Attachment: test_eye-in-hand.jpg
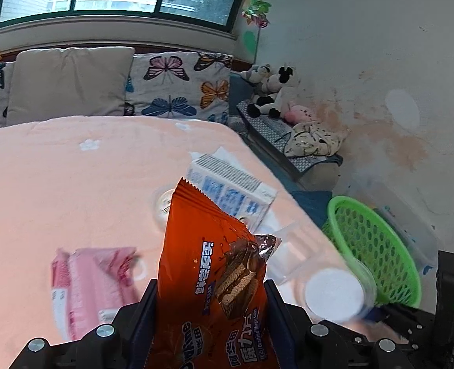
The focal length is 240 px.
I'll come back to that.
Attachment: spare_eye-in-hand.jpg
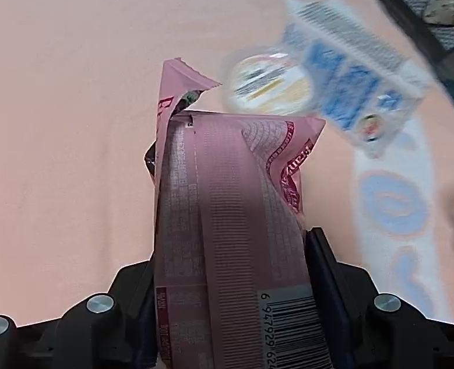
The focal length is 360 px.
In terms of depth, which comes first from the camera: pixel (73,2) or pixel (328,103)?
Pixel (328,103)

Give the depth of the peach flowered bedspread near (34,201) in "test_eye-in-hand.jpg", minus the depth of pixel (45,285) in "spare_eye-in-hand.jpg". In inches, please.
3.0 inches

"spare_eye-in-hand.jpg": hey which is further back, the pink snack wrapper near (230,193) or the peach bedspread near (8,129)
The peach bedspread

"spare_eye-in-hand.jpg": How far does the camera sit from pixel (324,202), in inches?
8.8 inches

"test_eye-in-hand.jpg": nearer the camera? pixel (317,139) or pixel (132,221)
Pixel (132,221)

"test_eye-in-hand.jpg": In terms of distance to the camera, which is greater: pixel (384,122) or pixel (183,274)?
Pixel (384,122)

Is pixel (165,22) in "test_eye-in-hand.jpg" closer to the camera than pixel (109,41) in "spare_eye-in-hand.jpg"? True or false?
False

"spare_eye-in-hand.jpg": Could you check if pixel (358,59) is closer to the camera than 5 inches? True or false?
False

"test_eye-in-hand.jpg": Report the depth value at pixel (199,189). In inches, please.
11.6 inches

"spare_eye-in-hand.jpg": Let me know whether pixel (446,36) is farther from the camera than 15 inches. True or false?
True

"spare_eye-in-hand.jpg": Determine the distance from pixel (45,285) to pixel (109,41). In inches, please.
8.0 inches

